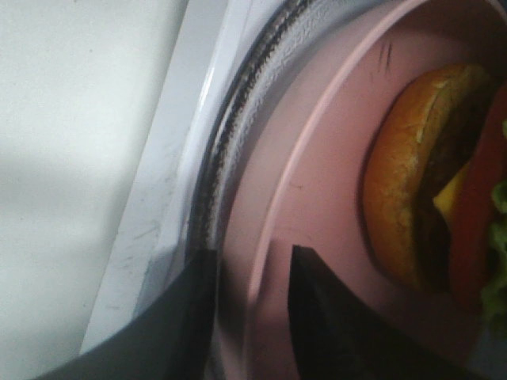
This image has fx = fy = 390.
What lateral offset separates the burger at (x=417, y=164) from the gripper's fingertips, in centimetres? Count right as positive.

6.3

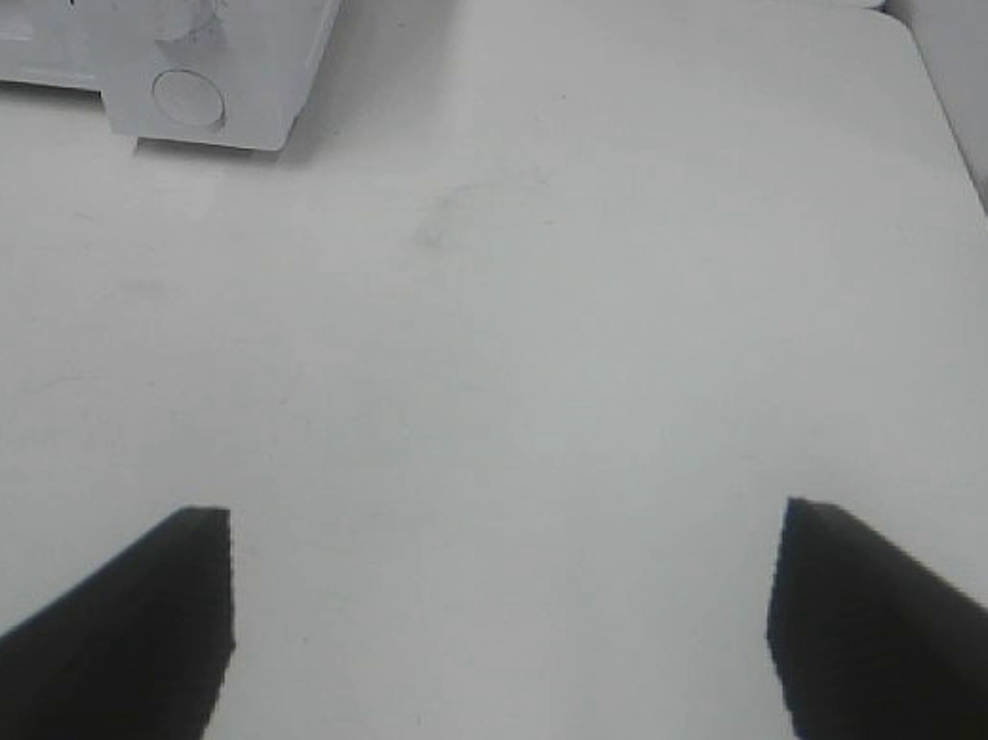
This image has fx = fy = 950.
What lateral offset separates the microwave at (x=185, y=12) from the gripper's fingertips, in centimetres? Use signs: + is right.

-13.8

